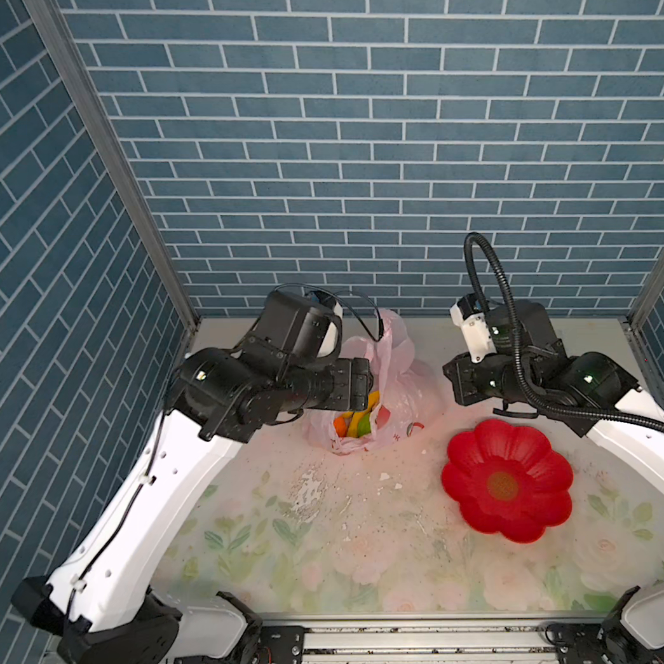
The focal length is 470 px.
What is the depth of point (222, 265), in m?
1.140
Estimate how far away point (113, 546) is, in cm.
38.3
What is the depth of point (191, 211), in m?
1.026
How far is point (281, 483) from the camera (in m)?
0.943
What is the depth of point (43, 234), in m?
0.743
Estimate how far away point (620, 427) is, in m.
0.464
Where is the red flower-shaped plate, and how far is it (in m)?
(508, 480), 0.947 m
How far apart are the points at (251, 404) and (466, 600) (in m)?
0.600
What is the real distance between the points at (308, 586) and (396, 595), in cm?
15.4
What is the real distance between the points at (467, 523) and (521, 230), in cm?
65.1
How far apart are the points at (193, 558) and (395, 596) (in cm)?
37.3
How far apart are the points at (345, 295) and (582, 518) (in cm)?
74.9
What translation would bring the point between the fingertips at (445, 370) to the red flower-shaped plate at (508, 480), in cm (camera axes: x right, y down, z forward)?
14.8, 22.8, 21.2
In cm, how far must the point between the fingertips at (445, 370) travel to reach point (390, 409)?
19.5
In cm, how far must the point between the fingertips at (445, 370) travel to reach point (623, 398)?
29.8
